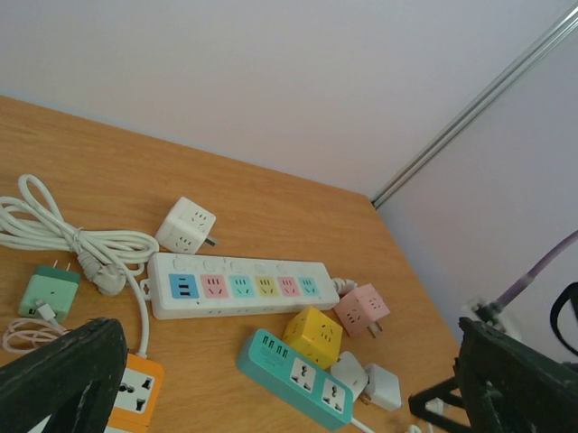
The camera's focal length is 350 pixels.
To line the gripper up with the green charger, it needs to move 23.4 cm to the left.
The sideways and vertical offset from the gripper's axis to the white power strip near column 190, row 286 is 12.2 cm to the left and 19.6 cm down.
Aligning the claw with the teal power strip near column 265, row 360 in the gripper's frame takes 2.9 cm to the left and 27.1 cm down.
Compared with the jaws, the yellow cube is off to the right.
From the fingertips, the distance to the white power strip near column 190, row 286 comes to 36.0 cm.
